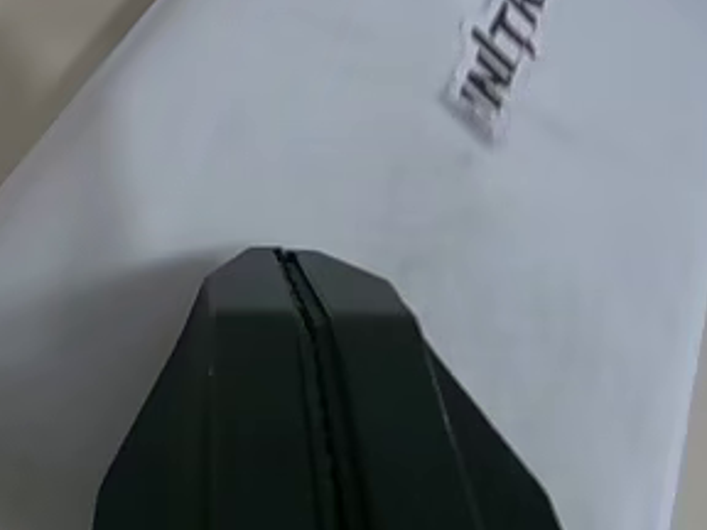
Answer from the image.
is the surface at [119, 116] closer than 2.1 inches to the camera Nope.
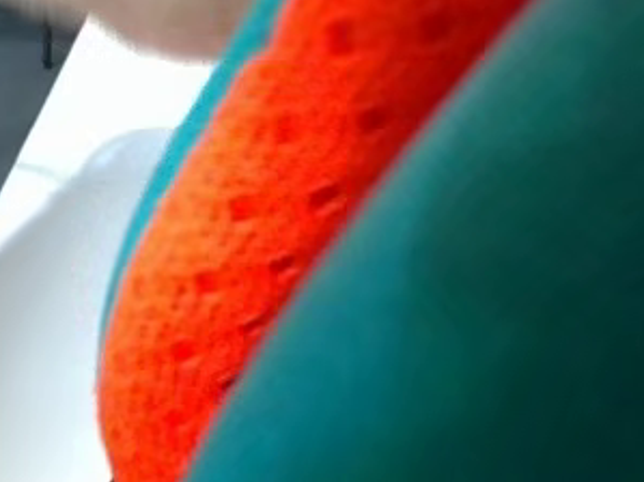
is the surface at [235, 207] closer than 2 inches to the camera Nope.
